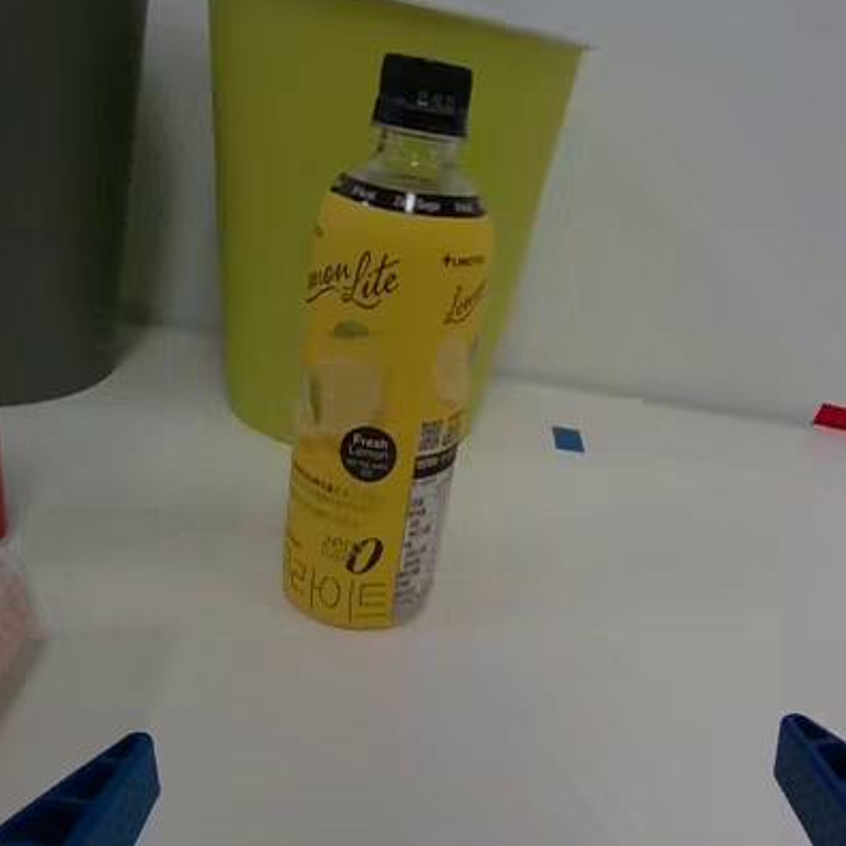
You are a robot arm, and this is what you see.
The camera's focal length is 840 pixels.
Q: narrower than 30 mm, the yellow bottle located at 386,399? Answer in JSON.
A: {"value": false}
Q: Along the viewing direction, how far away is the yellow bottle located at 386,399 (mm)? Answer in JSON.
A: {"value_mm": 287}
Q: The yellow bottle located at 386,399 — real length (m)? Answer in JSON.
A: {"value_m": 0.205}
